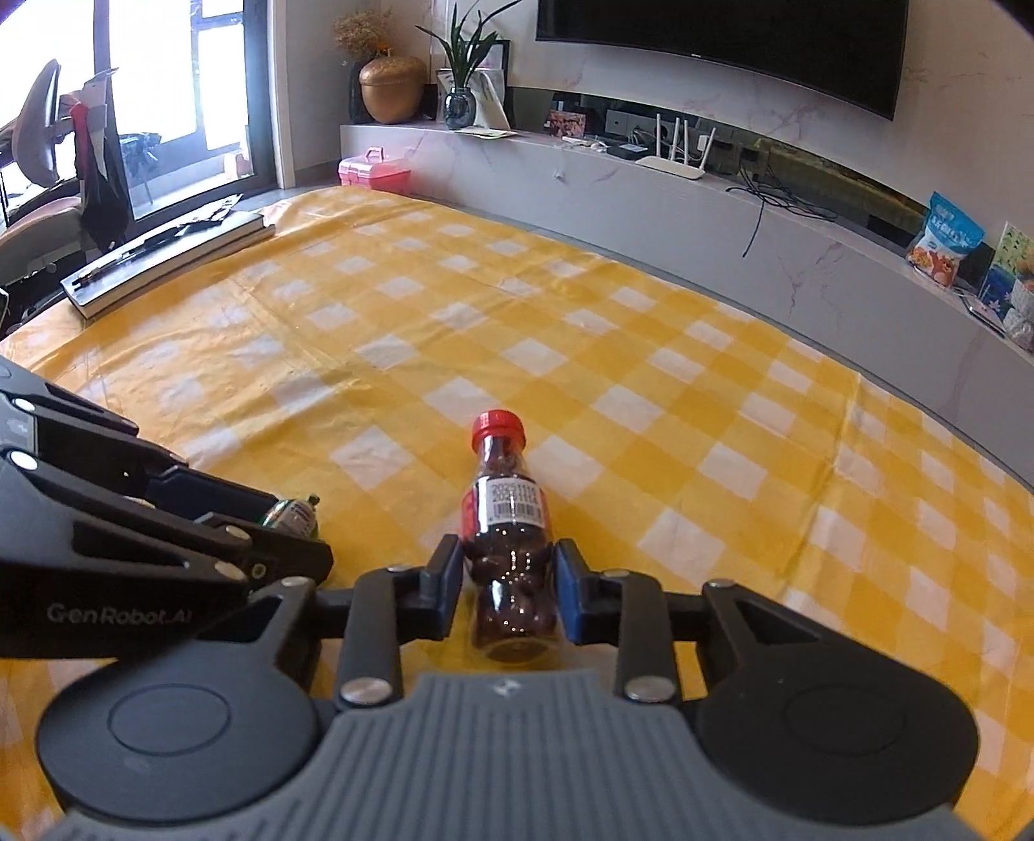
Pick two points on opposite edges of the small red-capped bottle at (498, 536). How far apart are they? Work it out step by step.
True size ≈ 2.3 cm
Opposite edges: (464, 540), (549, 532)
Apparent size = √((549 - 464)² + (540 - 532)²) = 85 px
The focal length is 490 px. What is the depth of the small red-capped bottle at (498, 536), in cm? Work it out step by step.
Distance from the camera = focal length × true size / apparent size = 490 × 2.3 / 85 = 13.3 cm
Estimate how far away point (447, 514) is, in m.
0.187
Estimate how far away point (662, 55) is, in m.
1.138
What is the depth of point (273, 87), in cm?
169.1
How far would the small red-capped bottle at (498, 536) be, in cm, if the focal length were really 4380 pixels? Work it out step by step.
Distance from the camera = focal length × true size / apparent size = 4380 × 2.3 / 85 = 118.5 cm
